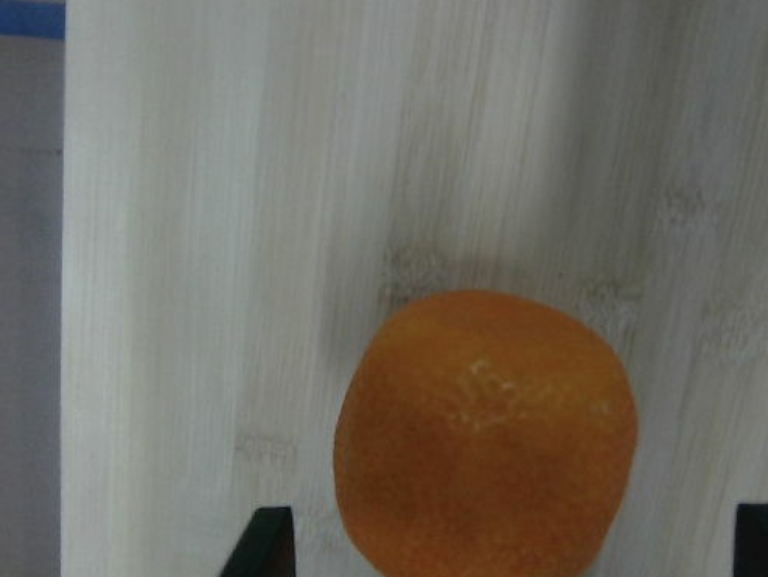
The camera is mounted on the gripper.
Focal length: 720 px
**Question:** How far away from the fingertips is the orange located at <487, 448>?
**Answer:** I estimate 27 millimeters.

